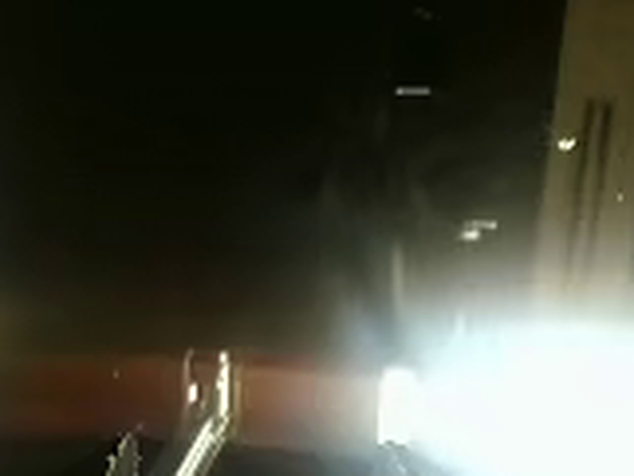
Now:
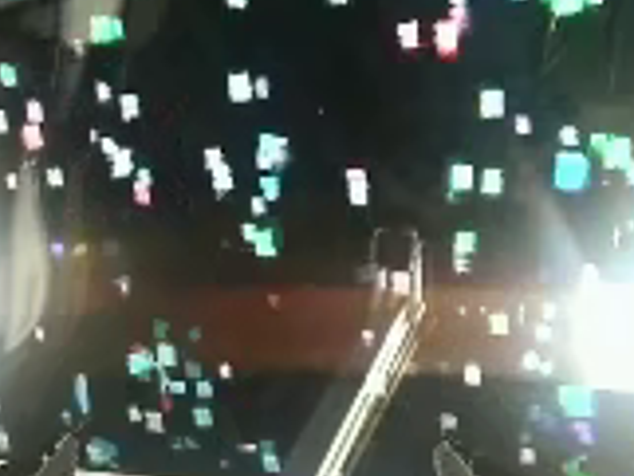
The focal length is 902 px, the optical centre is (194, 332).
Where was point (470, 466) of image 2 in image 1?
on the gripper
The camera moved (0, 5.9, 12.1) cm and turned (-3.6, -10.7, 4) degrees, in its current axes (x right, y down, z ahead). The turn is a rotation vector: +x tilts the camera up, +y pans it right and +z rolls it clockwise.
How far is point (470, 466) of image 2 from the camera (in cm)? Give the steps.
Match in image 1: it moves with the camera, so can't triangulate
Estimated depth ~ 14.8 cm
